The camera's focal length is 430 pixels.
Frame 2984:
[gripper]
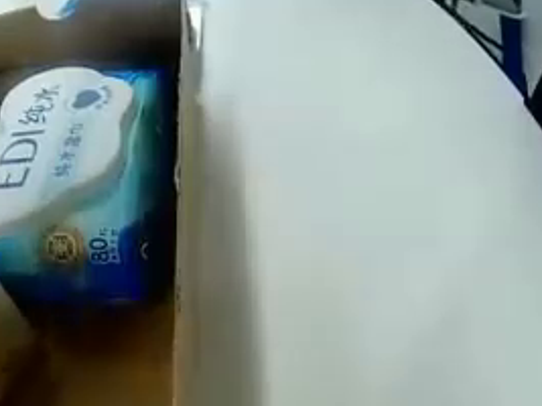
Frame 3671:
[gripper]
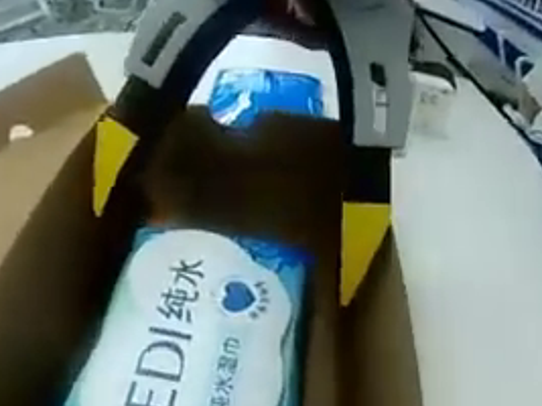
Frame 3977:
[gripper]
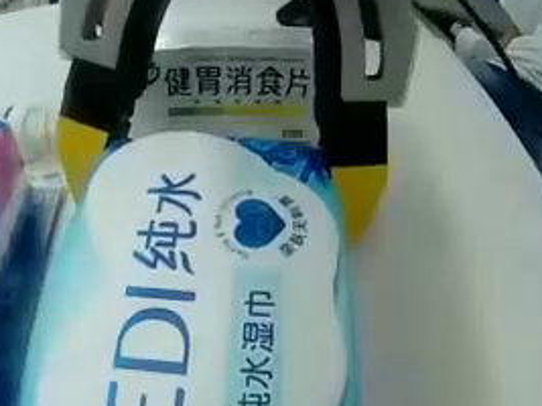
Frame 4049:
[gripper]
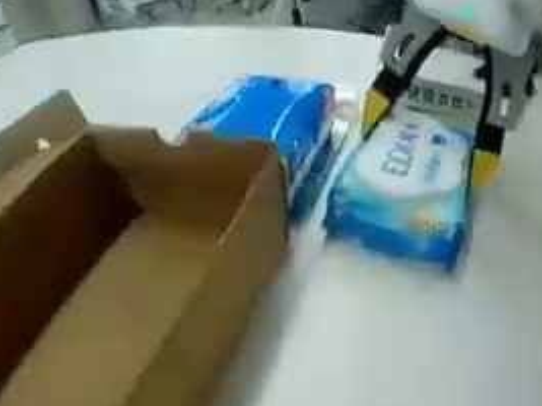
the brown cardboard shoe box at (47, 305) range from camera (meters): 0.273
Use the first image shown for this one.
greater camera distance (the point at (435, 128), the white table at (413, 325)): point at (435, 128)
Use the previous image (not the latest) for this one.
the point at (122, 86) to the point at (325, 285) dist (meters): 0.091
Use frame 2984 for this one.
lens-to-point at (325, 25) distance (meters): 0.403
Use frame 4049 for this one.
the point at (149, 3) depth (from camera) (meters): 2.686
